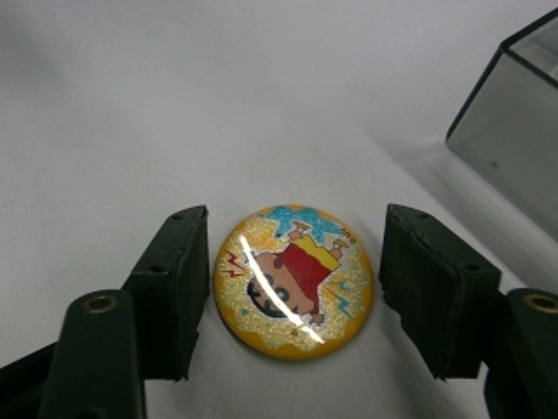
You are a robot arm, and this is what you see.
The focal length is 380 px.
depth from camera for the round yellow badge
Report lengths in inches. Number only.
Answer:
4.0
What's the camera depth reading for pixel (x=292, y=63), in inches? Number only.
Answer:
5.9
If I drew a straight line from pixel (x=276, y=283) to pixel (x=468, y=72), how long would it be, in inches? Number only.
Answer:
4.4
